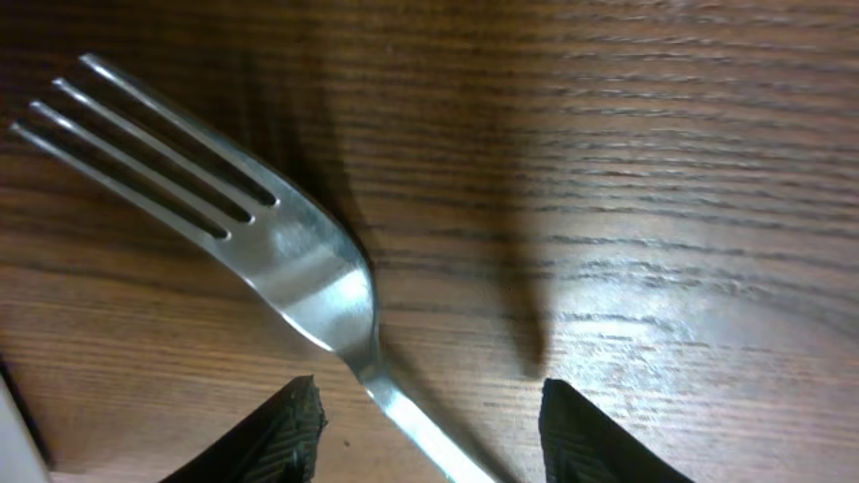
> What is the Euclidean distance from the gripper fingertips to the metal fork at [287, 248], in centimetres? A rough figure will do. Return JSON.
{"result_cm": 4}
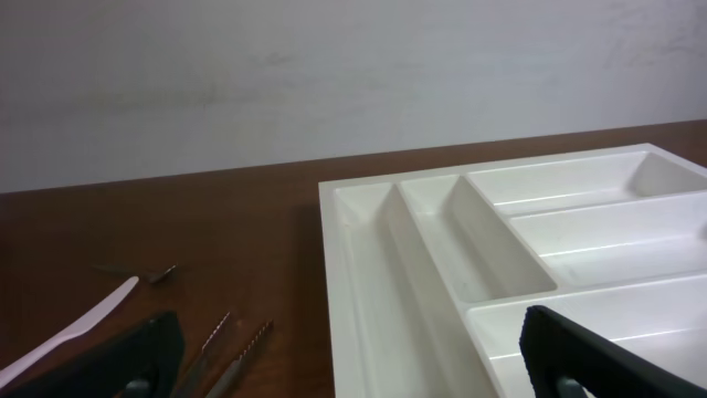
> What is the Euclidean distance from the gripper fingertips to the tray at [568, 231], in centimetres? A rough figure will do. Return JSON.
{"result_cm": 35}
